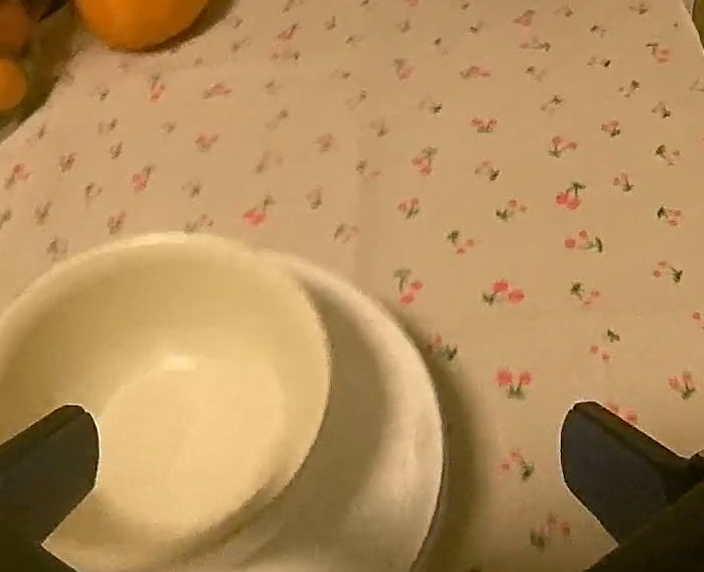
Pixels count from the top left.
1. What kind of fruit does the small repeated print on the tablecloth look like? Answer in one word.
Cherries
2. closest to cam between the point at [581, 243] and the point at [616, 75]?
The point at [581, 243]
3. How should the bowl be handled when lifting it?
Grip it gently by the rim and keep it level so it doesn't knock against the plate.
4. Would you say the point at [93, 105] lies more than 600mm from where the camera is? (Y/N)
N
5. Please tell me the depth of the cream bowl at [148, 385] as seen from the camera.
261mm
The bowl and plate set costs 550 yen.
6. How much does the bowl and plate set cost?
The bowl and plate set costs 550 yen.
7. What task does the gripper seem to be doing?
Picking up or placing tableware
